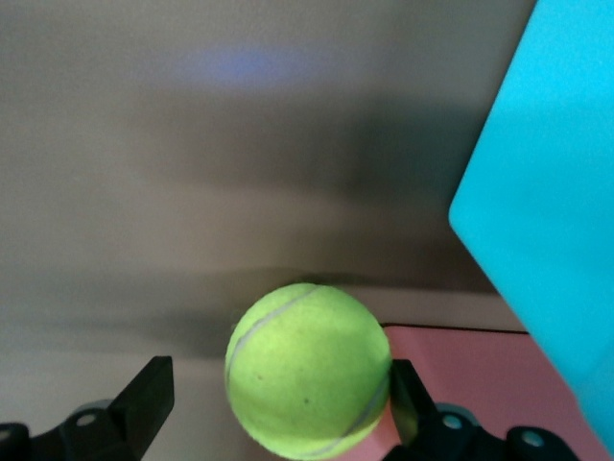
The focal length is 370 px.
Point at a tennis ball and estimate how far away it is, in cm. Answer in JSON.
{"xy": [308, 354], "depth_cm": 13.1}
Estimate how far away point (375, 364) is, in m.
0.136
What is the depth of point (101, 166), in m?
0.129
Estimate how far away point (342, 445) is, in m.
0.132
